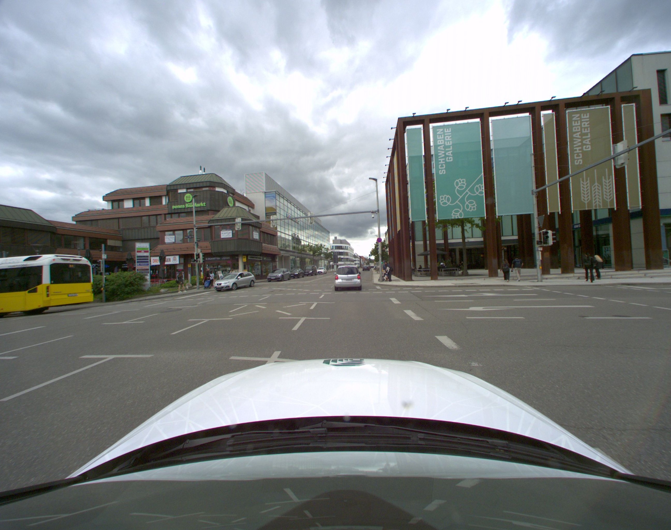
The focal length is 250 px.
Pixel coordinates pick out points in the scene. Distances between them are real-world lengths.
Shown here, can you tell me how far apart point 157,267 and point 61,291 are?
18587 mm

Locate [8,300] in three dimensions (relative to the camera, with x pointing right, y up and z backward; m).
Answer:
(-17.97, -1.99, -13.61)

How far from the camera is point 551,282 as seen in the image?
15343 millimetres

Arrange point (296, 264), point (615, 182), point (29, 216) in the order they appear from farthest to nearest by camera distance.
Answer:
point (296, 264) > point (29, 216) > point (615, 182)

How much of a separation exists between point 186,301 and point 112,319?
5.00m

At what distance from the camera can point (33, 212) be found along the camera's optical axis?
28908mm

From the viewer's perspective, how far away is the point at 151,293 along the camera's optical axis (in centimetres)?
1988

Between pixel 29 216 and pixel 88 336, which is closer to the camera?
pixel 88 336

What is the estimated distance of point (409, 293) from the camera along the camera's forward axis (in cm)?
1247

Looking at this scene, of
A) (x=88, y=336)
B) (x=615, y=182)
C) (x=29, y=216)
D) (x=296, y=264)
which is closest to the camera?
(x=88, y=336)

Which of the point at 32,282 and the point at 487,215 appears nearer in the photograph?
the point at 32,282

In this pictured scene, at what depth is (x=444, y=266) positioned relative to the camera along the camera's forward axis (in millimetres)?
31335

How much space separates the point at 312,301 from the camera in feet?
35.1

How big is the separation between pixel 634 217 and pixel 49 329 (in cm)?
3602

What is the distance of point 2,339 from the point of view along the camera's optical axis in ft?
23.1

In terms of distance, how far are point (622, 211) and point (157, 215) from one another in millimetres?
51675

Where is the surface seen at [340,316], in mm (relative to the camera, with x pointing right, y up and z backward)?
(-2, -1552, -7449)

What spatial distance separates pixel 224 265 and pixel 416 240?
2812 cm

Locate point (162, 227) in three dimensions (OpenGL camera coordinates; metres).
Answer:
(-22.31, 4.48, -31.59)

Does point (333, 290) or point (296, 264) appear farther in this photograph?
point (296, 264)

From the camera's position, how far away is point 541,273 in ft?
62.1

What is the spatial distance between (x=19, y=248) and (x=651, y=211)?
185 ft

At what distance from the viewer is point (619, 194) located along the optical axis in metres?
18.1
